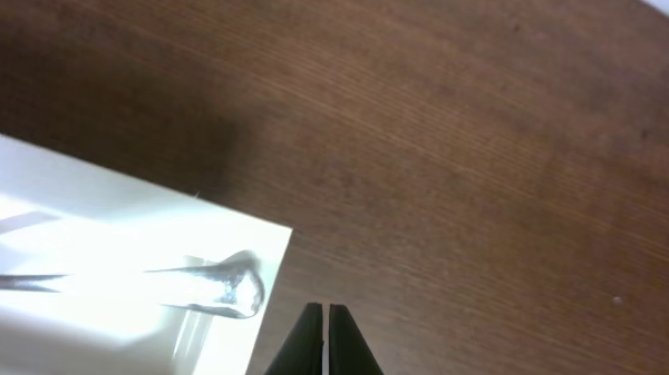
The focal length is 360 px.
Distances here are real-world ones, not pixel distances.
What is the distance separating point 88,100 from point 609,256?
0.308 metres

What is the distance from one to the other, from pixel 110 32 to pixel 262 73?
0.072m

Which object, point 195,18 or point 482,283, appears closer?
point 195,18

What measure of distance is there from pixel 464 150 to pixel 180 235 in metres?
0.156

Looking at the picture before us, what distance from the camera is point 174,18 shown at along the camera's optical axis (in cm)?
17.1

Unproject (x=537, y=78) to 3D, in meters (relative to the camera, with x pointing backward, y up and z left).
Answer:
(-0.218, 0.065, -0.121)

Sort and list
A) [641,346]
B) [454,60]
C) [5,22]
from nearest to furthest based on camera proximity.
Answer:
[5,22]
[454,60]
[641,346]

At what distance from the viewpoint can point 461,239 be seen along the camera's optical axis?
20.8 cm

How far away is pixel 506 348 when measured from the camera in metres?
0.216

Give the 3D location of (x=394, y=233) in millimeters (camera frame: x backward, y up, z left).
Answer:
(-199, -25, -32)

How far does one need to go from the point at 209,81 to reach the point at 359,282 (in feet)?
0.422

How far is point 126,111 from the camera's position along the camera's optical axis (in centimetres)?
16.7

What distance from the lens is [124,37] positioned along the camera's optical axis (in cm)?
16.6

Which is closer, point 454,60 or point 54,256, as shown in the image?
point 54,256

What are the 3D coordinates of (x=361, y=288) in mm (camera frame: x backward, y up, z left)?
(-195, -55, -15)

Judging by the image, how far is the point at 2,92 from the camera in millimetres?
155

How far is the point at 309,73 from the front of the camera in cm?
18.7

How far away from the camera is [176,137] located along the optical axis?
0.565 feet

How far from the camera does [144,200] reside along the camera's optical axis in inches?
4.91

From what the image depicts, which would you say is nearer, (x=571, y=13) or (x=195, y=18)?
(x=195, y=18)

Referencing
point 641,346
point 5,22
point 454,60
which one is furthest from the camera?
point 641,346

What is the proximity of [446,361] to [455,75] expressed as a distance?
0.163 m

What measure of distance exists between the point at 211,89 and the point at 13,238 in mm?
113
